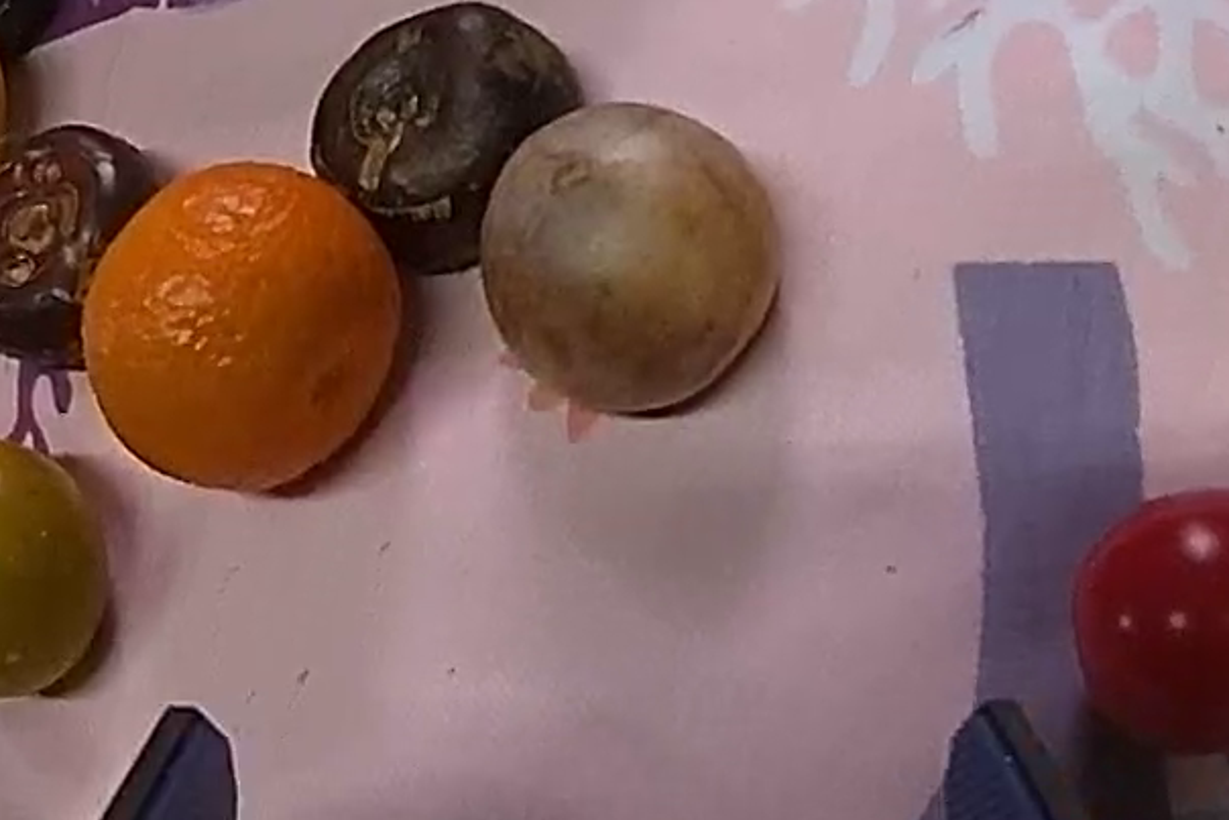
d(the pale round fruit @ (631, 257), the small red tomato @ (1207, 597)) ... 3.1 in.
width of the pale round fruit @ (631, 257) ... 1.5 in.
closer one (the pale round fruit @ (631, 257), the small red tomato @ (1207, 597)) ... The small red tomato.
